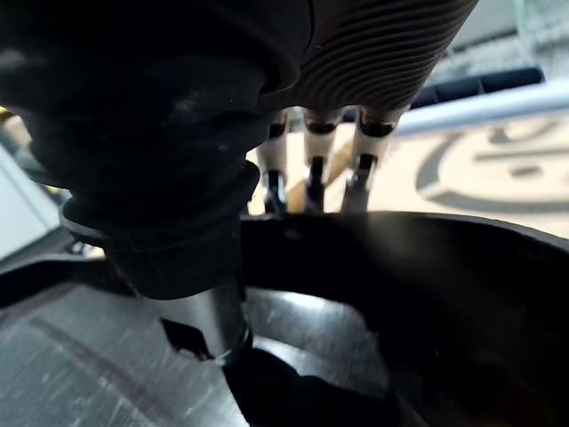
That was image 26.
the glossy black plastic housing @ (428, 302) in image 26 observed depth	0.085 m
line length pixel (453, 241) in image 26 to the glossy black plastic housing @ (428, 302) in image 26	0.021 m
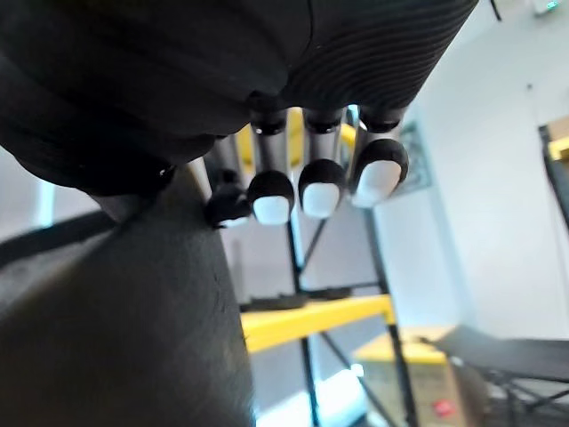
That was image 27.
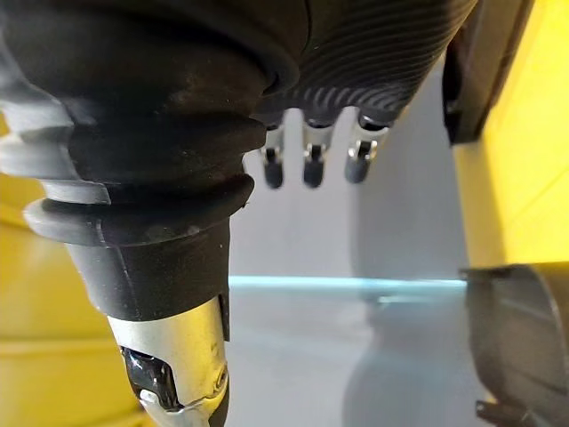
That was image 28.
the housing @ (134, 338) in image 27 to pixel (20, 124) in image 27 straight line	0.061 m
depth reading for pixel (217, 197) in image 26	0.063 m
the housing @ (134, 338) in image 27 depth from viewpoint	0.078 m
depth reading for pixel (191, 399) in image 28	0.087 m
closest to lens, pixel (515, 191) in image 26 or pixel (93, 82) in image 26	pixel (93, 82) in image 26
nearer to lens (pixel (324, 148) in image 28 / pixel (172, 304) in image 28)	pixel (172, 304) in image 28
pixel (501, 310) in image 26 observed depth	0.072 m
